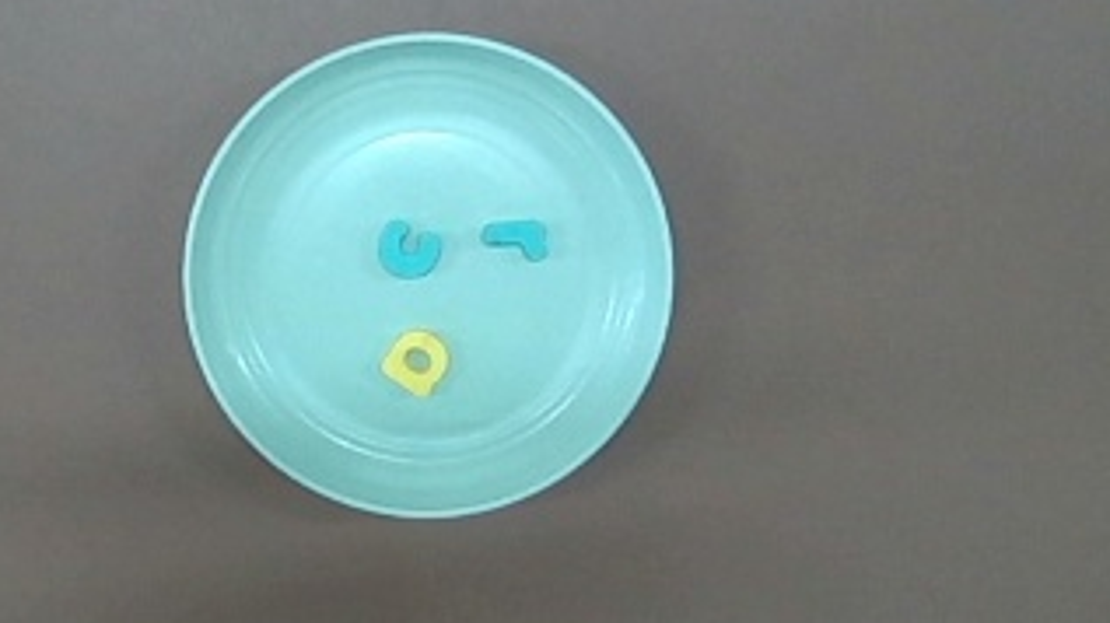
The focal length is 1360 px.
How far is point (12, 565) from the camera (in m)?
0.592
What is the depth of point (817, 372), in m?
0.579
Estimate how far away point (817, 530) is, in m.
0.589
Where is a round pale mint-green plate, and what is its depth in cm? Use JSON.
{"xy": [439, 190], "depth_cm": 56.4}
